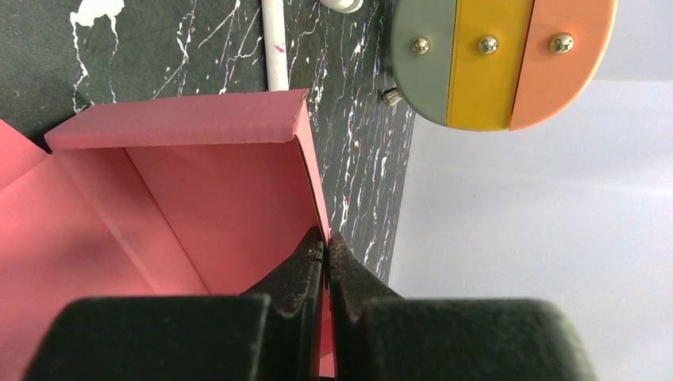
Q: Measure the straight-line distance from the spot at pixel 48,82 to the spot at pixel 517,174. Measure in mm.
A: approximately 819 mm
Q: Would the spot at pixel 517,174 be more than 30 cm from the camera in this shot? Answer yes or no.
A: yes
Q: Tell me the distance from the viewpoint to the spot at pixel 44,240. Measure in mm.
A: approximately 110 mm
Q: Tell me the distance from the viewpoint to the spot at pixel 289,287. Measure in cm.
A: approximately 8.3 cm
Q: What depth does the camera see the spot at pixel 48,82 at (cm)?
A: approximately 10.9 cm
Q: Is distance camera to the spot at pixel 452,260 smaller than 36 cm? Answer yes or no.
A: no
